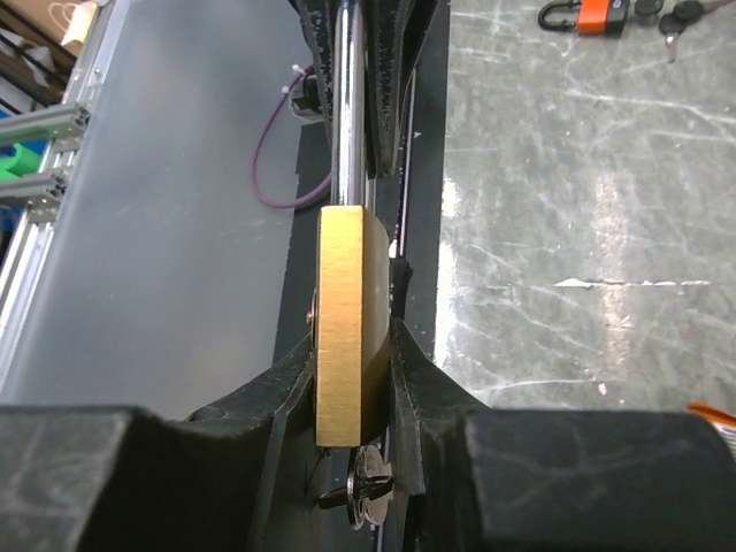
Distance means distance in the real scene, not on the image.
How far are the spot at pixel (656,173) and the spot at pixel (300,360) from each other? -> About 0.394m
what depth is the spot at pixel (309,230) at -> About 0.477m
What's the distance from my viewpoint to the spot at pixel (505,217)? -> About 0.416m
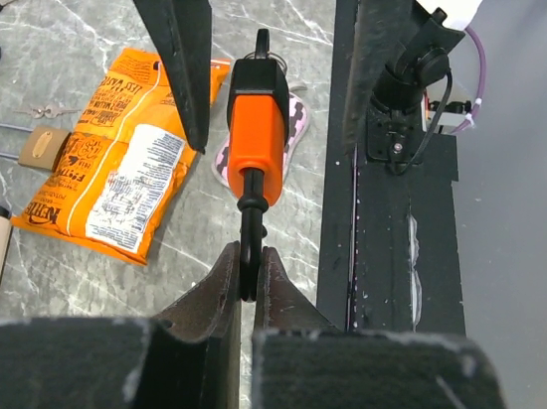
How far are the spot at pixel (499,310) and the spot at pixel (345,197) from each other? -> About 0.207m
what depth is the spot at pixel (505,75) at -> About 0.541m
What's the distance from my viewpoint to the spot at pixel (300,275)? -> About 0.429m
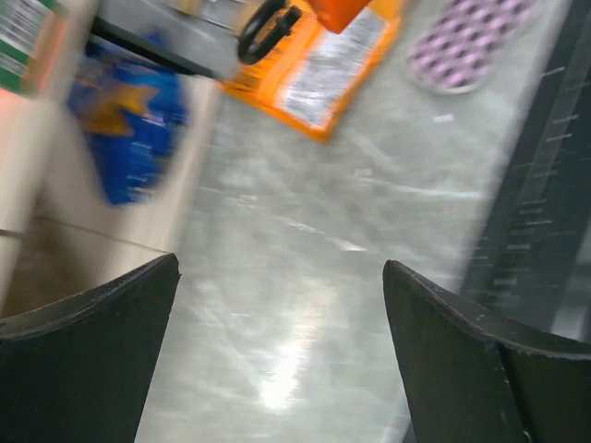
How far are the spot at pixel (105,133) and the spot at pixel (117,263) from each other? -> About 0.162m
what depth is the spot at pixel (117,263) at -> About 0.452m
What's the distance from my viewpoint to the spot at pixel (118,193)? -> About 0.389m
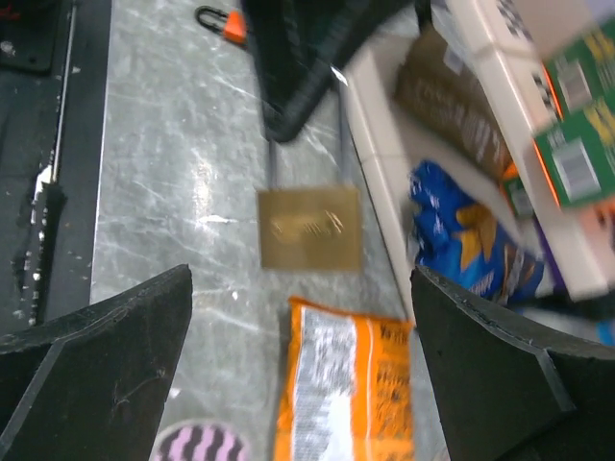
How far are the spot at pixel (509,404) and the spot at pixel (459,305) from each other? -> About 0.030m
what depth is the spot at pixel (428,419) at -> About 0.446m
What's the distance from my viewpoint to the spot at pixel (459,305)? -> About 0.100m
